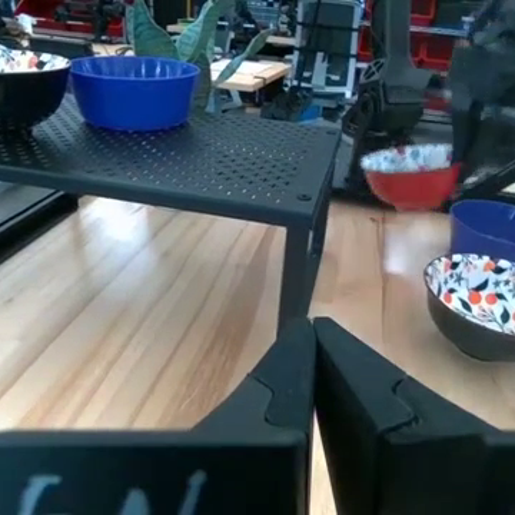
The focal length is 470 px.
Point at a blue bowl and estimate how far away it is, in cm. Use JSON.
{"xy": [133, 90], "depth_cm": 37.0}
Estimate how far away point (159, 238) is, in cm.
52.2
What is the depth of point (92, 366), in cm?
34.1
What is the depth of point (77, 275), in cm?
44.3
